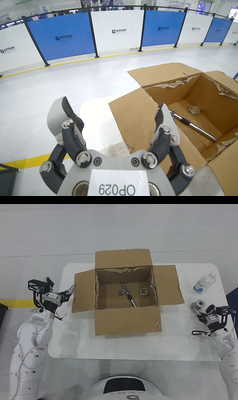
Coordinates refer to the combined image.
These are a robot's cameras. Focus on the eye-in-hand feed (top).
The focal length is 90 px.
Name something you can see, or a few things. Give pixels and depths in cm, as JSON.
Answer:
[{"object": "metal bar", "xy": [195, 127], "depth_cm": 33.7}]

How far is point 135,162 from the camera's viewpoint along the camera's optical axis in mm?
73

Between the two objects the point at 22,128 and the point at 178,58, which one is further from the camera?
the point at 178,58

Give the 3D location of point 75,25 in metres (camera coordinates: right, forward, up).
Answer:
(-0.946, 2.038, 1.796)

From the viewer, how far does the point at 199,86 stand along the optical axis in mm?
379

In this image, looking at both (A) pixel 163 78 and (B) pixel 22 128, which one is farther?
(B) pixel 22 128

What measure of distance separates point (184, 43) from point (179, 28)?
739 mm

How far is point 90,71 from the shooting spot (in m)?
2.05

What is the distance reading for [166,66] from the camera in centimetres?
39.3

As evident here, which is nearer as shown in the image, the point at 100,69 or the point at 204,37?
the point at 100,69

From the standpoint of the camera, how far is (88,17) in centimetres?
200.9

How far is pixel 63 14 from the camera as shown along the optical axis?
1.86 meters

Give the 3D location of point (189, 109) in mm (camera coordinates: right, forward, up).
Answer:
(349, 403, -46)

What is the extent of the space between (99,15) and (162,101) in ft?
8.84

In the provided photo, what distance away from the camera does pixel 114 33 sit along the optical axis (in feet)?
7.81

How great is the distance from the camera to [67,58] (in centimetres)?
250.9

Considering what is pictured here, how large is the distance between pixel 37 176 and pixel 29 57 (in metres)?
2.81

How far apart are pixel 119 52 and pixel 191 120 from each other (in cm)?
289.4
